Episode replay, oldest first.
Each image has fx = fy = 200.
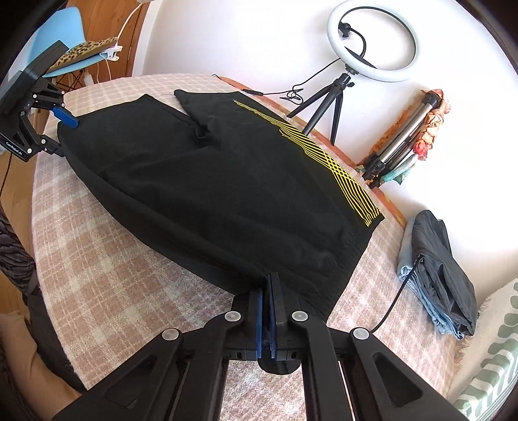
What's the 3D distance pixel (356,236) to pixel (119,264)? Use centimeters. 27.8 centimetres.
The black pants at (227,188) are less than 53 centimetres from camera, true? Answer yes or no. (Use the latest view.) Yes.
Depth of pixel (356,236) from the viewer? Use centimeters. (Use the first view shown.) 25.3 centimetres.
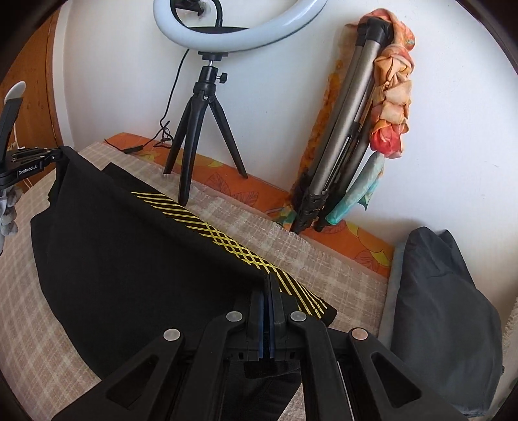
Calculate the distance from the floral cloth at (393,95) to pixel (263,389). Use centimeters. 28.9 centimetres.
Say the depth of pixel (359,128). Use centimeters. 18.5 centimetres.
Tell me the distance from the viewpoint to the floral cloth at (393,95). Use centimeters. 13.0 centimetres.
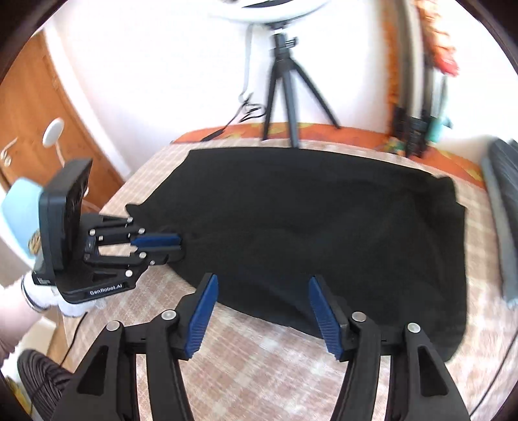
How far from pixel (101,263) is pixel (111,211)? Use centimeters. 32.6 centimetres.
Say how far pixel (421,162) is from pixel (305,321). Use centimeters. 25.5 centimetres.
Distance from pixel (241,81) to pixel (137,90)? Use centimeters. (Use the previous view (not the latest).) 34.3 centimetres.
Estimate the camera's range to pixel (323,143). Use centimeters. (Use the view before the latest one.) 23.0 centimetres.
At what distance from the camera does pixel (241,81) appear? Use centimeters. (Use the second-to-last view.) 26.0 centimetres.
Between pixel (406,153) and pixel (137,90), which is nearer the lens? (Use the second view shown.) Pixel (406,153).
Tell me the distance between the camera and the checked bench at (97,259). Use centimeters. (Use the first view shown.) 12.7 centimetres.
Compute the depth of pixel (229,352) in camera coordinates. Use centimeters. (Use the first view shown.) 6.3 centimetres.
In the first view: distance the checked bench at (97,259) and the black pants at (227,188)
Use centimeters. 15.3 centimetres.
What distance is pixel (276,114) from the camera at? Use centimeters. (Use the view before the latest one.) 27.3 centimetres.
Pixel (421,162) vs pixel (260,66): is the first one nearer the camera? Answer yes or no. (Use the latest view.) Yes.
